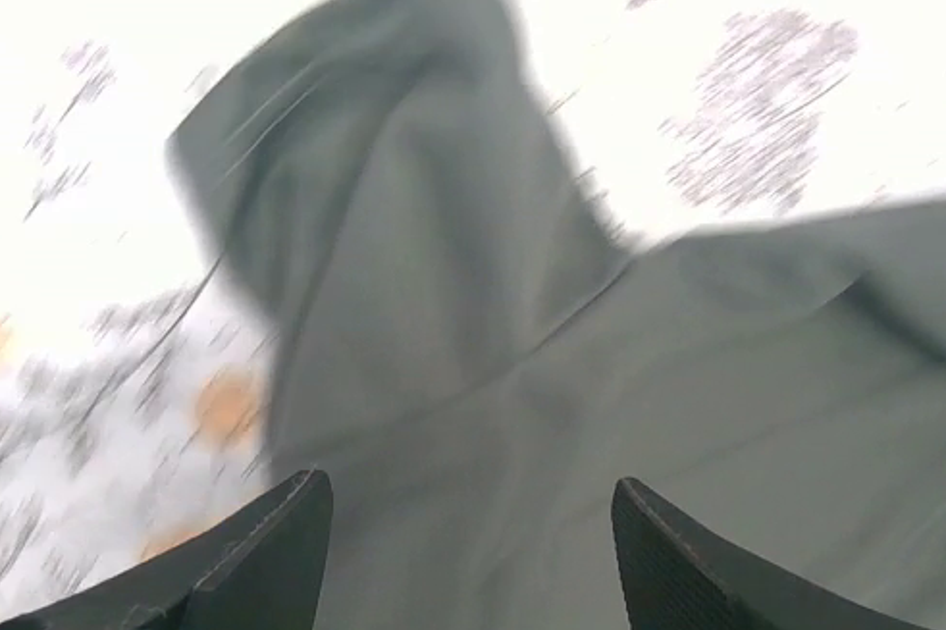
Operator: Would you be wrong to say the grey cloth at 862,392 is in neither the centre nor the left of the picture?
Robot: No
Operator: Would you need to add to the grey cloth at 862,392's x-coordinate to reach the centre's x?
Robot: No
